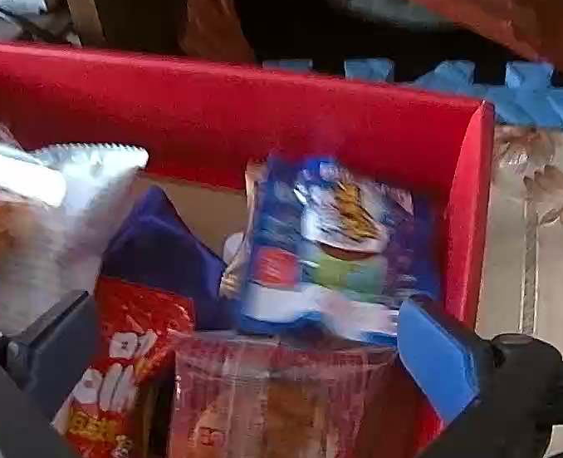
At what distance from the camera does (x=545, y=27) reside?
30.8 cm

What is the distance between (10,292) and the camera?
19.0cm

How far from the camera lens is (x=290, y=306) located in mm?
197

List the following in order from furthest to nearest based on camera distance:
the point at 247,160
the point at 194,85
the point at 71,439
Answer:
the point at 247,160 > the point at 194,85 > the point at 71,439

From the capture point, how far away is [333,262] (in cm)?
20.8

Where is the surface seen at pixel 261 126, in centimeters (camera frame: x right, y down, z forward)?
(-0.8, -4.1, 24.7)

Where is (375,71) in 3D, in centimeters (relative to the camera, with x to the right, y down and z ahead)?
(5.2, -8.5, 32.8)

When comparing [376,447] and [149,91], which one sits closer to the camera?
[376,447]

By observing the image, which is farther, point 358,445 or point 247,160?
point 247,160

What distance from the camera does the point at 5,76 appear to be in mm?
267

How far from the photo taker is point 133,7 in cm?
33.6

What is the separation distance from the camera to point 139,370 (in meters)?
0.20

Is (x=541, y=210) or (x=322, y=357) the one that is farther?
(x=541, y=210)

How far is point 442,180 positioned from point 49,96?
0.18m

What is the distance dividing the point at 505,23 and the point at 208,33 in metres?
0.16

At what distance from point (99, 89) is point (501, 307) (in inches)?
7.55

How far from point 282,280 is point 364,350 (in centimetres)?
3.6

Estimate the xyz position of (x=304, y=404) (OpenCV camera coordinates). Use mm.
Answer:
(7, 52, 180)

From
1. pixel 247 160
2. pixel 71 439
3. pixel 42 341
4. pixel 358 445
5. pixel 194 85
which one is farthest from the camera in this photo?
pixel 247 160

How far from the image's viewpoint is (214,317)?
0.673ft

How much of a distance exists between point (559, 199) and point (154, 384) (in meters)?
0.19

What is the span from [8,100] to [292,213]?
0.16m

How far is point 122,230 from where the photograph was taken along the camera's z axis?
23.1 cm
